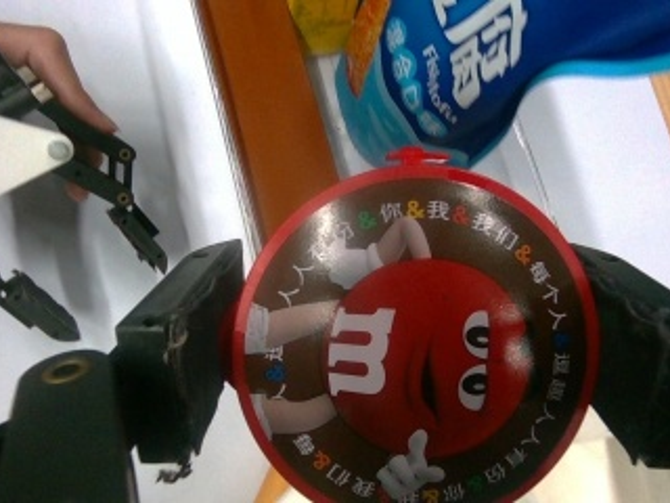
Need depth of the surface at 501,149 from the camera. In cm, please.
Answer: 32.6 cm
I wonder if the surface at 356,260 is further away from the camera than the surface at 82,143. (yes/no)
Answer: no
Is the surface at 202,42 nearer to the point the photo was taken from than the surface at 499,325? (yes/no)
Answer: no
